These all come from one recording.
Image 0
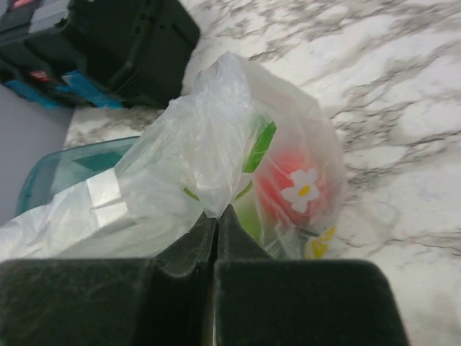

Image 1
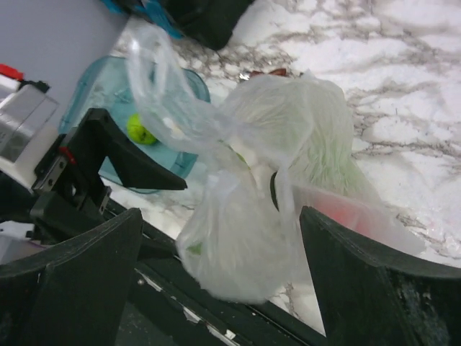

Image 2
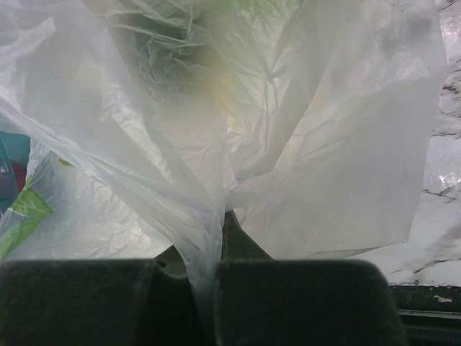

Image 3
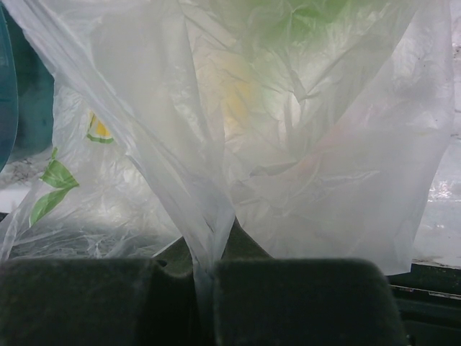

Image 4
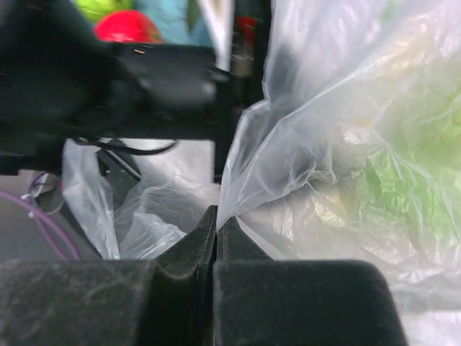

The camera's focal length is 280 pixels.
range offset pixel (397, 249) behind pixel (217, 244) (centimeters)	14.0
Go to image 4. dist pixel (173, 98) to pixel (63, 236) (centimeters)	37.9
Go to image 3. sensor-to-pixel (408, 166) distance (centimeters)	19.4
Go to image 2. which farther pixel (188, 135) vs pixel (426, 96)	pixel (188, 135)
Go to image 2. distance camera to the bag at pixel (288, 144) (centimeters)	19.2
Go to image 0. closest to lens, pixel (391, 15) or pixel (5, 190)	pixel (391, 15)
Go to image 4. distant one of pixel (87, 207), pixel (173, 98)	pixel (87, 207)
